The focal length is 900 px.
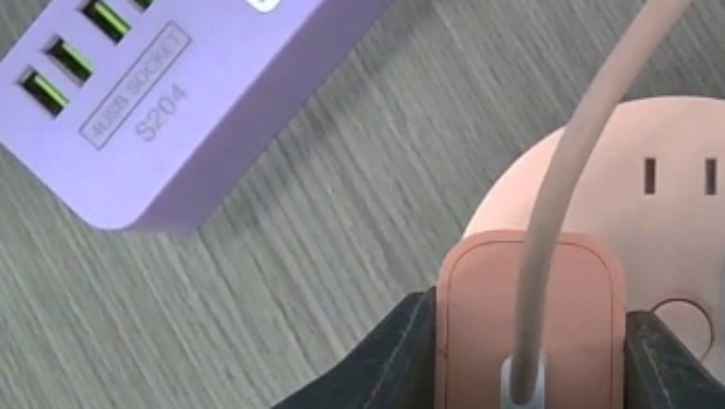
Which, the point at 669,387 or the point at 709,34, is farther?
the point at 709,34

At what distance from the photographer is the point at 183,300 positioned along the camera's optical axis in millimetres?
243

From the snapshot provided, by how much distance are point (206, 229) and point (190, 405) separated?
0.148ft

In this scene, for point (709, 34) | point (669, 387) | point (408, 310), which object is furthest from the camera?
point (709, 34)

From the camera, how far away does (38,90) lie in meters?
0.22

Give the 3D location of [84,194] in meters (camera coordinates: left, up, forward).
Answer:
(0.060, 0.002, 0.216)

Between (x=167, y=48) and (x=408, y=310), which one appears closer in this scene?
(x=408, y=310)

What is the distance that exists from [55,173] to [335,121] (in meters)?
0.06

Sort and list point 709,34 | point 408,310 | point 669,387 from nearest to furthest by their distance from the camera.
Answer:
point 669,387
point 408,310
point 709,34

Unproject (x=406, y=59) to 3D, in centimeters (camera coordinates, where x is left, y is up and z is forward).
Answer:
(-1.2, 3.6, 22.8)

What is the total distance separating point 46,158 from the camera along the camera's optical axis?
21.9 centimetres

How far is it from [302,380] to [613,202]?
94mm

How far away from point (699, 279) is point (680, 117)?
3.4 cm

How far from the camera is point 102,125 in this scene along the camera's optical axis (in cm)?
21.6

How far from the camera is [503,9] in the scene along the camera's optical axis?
0.22 m

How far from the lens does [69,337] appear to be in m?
0.25

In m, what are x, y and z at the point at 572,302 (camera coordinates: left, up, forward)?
(-0.030, -0.014, 0.126)

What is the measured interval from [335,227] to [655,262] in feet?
0.28

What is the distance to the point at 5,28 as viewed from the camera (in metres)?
0.26

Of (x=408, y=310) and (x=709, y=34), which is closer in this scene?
(x=408, y=310)

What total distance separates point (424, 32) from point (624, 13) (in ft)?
0.16

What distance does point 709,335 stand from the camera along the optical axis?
0.576 ft

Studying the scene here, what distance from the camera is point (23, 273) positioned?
10.06 inches
